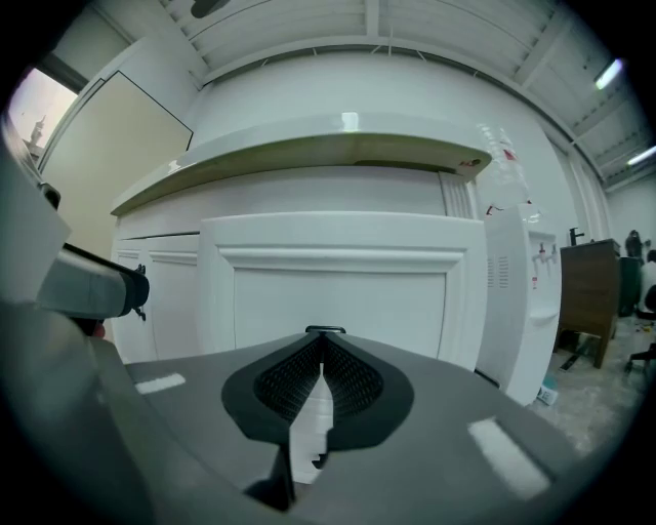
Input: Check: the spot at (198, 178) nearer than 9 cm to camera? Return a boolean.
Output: false
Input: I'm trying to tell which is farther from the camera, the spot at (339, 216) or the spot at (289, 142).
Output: the spot at (289, 142)
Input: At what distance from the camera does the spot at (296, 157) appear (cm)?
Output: 18.7 cm
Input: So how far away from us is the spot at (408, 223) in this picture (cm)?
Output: 12.1 cm
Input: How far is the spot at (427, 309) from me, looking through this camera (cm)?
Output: 12.2 cm
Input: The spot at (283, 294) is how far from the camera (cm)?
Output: 12.9 cm
